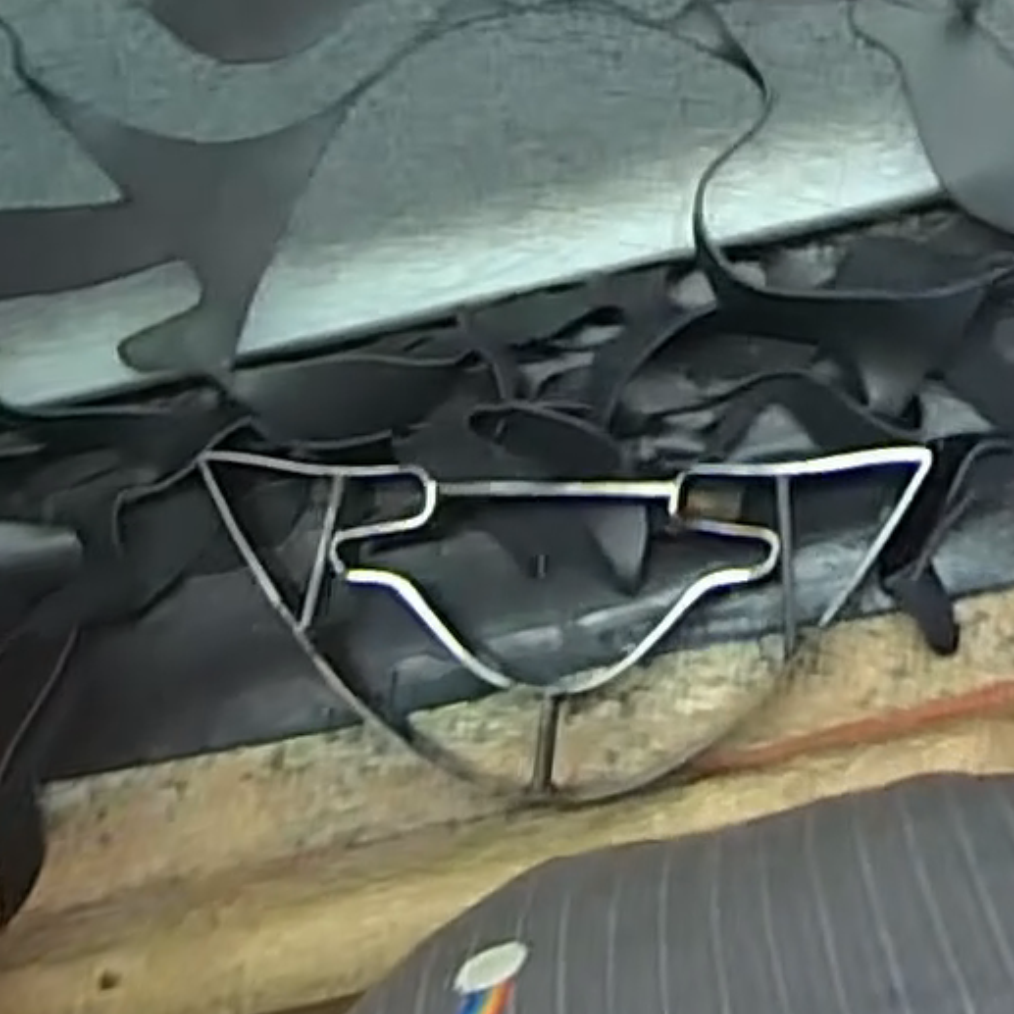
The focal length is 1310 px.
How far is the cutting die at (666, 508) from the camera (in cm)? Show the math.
Edges: (197, 476), (930, 476)
True size: about 27.0 cm
Size in pixels = 930 - 197 = 733 px
Depth = focal length * true size / size in pixels = 1310 * 27.0 / 733 = 48.3 cm
